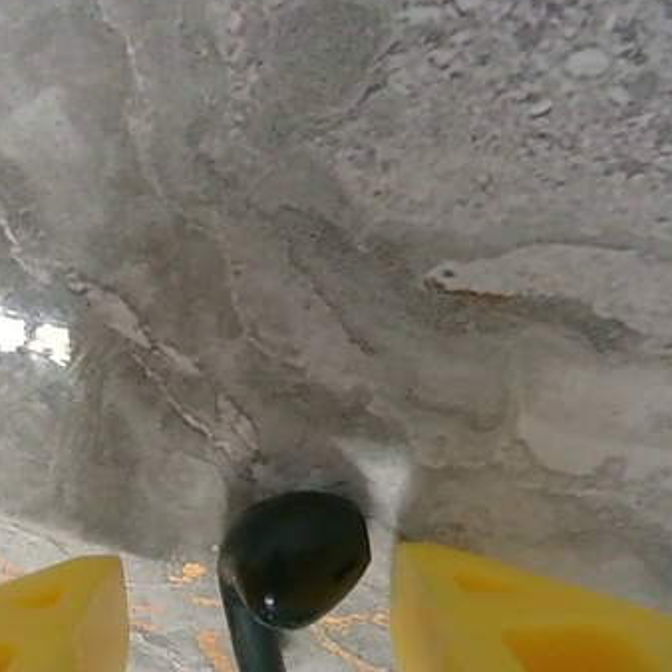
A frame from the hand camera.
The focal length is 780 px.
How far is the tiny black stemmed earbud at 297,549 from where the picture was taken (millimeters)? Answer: about 85 mm
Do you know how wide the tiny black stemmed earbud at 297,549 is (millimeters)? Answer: about 14 mm
